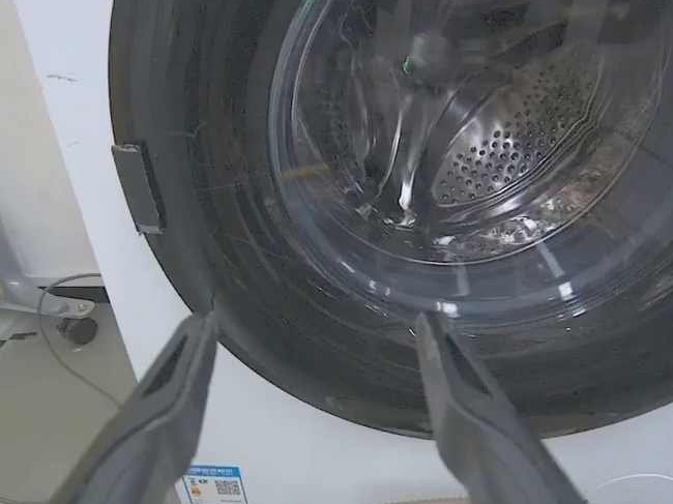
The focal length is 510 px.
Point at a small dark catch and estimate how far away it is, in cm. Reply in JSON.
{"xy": [140, 185], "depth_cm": 32.2}
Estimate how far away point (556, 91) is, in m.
0.36
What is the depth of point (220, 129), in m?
0.34
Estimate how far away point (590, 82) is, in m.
0.36
